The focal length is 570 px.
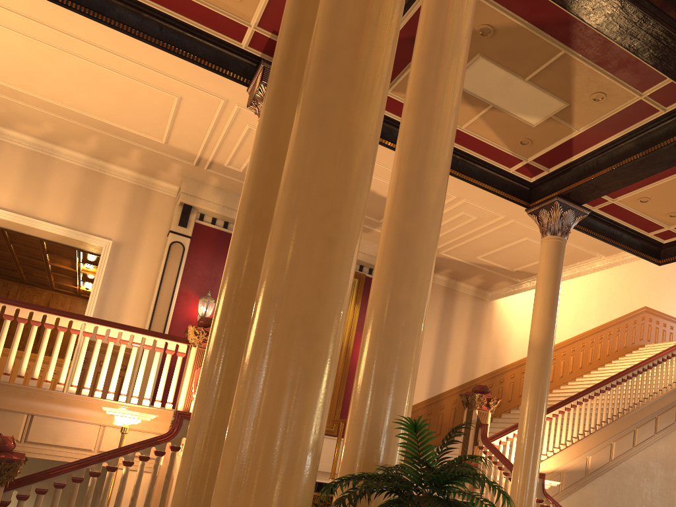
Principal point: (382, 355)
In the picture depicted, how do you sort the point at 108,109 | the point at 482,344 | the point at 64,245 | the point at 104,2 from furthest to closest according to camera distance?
the point at 482,344
the point at 64,245
the point at 108,109
the point at 104,2

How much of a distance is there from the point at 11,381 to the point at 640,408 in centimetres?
1411

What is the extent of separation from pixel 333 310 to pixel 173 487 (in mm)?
5263

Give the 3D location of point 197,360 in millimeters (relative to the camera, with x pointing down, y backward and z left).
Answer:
(53, -6967, 2259)

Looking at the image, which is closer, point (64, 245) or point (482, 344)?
point (64, 245)

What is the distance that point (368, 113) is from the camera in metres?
2.21

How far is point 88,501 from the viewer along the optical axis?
17.3 feet

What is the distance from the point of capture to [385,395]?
308 centimetres

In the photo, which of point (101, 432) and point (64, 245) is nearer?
point (101, 432)

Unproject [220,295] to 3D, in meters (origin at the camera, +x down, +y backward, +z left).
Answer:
(-0.30, -2.86, 0.82)

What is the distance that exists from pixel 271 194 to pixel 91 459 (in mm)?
3697

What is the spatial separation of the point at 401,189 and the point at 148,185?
878cm

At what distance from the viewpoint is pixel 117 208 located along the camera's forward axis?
10.3m

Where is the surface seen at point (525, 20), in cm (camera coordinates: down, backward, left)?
(-321, -549, -132)

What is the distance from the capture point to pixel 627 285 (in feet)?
53.8

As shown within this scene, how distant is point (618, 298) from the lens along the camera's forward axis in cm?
1619

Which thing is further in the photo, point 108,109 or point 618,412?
point 618,412

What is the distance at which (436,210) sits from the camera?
333 centimetres

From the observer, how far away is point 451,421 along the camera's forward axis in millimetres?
13208

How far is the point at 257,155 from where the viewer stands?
295cm

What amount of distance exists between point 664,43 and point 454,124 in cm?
297

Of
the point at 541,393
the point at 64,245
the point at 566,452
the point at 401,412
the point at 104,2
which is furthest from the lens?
the point at 64,245

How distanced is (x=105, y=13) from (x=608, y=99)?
216 inches
